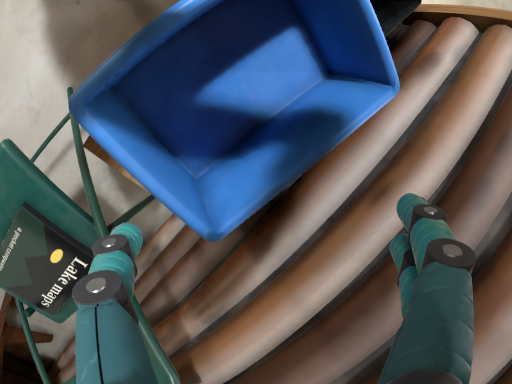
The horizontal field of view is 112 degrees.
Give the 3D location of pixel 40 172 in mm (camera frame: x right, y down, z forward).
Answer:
(-400, -36, 371)

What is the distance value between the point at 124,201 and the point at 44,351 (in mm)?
1360

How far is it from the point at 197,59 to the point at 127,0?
0.50 metres

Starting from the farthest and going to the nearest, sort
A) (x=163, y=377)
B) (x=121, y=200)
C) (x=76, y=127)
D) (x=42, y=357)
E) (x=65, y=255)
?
(x=42, y=357), (x=121, y=200), (x=76, y=127), (x=65, y=255), (x=163, y=377)

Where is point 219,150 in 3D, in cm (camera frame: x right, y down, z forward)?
(-7.1, -8.0, 50.2)

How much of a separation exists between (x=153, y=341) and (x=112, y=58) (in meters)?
0.39

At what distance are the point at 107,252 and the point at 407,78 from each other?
2.140ft

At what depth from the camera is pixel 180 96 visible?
1.397 ft

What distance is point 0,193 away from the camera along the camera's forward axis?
0.33m

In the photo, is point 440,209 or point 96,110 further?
point 96,110

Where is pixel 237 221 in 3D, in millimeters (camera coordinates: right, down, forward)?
(-26, 42, 369)

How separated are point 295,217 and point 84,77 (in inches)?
29.88

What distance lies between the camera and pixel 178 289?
2.210 ft

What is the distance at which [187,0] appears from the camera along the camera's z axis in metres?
0.21

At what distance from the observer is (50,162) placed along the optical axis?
2.372 ft

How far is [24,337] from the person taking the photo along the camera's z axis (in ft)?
2.87

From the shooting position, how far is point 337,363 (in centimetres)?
32.2

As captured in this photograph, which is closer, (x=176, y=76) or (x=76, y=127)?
(x=176, y=76)

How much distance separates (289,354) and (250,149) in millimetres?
358

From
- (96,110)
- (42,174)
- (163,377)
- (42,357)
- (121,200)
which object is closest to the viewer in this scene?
(96,110)

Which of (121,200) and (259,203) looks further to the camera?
(121,200)

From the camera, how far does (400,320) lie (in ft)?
1.00

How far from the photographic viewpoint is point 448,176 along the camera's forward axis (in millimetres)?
374
